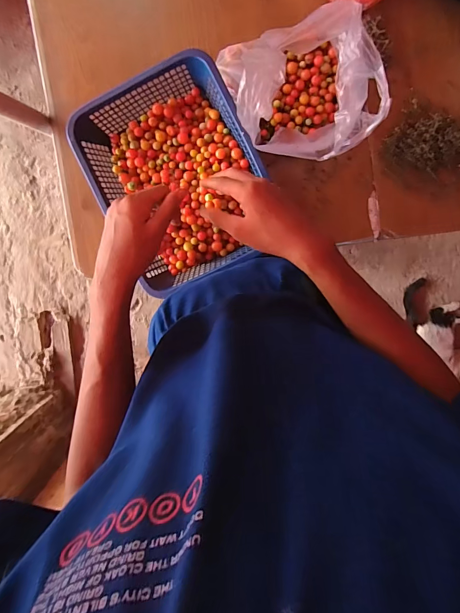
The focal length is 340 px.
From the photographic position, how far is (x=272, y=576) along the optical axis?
0.16 m

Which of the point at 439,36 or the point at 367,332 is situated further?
the point at 439,36

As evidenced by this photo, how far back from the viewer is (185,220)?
60.0cm

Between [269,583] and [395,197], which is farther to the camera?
[395,197]

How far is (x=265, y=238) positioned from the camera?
1.157ft

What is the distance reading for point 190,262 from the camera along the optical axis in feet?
2.08

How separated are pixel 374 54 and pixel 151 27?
0.43m

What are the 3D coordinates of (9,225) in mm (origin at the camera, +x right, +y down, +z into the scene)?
(-944, -359, 1409)

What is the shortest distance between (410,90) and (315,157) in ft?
0.85

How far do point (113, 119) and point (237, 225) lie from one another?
0.40 metres

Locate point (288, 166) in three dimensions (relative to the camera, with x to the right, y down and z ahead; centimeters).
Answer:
(11.4, -27.5, 62.4)

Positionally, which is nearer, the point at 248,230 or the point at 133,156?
the point at 248,230

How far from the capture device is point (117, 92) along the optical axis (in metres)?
0.51

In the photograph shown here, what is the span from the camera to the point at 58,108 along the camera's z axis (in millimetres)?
616

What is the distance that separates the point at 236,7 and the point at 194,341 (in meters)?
0.62

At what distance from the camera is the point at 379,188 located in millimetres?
614

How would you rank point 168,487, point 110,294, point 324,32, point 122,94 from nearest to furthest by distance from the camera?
point 168,487 < point 110,294 < point 324,32 < point 122,94

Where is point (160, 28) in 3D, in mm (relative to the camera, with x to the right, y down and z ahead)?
(-134, -535, 572)

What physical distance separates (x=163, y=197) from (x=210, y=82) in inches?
12.39

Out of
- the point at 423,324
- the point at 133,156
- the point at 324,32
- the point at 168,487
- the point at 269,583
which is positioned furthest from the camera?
the point at 423,324

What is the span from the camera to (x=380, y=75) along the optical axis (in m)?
0.42

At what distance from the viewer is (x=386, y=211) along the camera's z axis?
625 millimetres

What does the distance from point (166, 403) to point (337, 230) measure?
1.595ft
